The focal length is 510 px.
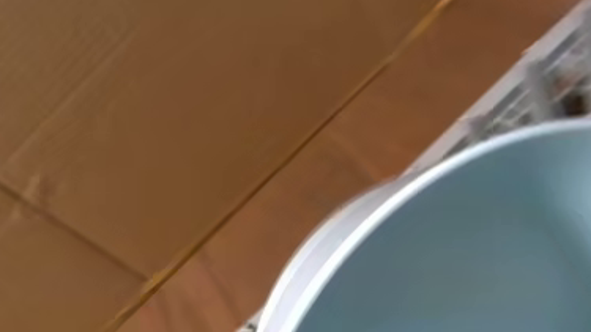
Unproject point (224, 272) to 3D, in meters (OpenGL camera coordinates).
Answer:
(-0.076, -0.114, -0.532)

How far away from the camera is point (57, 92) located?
0.44 meters

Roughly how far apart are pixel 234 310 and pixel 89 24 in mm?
295

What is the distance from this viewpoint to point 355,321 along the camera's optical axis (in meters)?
0.11

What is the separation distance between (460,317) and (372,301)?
2.2 cm

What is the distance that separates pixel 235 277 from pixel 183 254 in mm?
88

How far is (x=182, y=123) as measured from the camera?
1.661ft

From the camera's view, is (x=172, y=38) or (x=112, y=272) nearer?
(x=172, y=38)

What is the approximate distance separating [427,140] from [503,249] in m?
0.40

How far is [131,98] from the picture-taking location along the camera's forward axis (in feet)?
1.54

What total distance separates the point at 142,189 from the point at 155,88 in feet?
0.35

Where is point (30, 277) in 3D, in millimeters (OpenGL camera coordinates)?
(-273, -115, -496)

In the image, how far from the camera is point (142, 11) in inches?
17.52

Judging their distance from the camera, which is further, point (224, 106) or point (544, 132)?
point (224, 106)

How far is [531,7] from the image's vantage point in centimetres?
53.6

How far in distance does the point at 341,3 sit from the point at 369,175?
0.18 metres

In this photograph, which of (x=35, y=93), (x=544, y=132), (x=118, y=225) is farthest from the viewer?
(x=118, y=225)

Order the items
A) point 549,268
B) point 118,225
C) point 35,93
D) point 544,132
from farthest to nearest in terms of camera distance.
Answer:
1. point 118,225
2. point 35,93
3. point 549,268
4. point 544,132

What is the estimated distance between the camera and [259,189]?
584 mm

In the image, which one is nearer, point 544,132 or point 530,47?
point 544,132

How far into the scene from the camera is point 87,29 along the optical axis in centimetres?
42.7

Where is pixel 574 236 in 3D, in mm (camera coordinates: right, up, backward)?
(56, -15, -109)

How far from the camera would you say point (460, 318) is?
0.376 ft
